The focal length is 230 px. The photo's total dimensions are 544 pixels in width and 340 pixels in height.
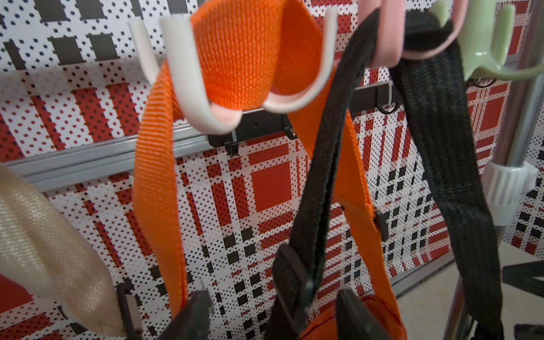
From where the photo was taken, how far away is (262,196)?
37.8cm

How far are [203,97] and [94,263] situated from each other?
119 millimetres

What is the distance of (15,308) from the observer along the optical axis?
0.27 m

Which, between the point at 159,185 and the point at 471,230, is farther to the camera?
the point at 471,230

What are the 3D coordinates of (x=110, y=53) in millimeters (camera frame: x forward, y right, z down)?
(235, -165, -111)

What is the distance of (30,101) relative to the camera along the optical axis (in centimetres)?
22.1

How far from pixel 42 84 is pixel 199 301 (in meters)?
0.26

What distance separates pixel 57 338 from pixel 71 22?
1.204 feet

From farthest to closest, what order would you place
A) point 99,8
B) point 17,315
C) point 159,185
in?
point 17,315
point 99,8
point 159,185

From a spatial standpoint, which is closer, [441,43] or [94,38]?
[441,43]

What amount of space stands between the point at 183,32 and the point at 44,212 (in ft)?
0.32

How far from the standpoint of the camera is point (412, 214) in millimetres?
591

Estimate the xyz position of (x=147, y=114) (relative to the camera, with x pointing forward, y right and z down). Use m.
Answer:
(0.075, -0.041, -0.017)

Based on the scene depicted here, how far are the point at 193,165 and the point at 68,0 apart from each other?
189 millimetres

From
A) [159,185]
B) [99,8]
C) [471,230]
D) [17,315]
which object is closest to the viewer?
[159,185]

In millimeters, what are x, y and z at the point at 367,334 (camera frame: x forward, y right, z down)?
(69, 28, 46)

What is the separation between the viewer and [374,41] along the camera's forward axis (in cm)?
7.4

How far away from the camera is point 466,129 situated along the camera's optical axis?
4.55 inches

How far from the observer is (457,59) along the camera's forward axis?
0.10m

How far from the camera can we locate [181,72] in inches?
2.48

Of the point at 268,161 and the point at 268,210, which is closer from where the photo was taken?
the point at 268,161

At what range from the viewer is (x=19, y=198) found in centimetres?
8.9

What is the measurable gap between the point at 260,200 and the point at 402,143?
0.32 meters
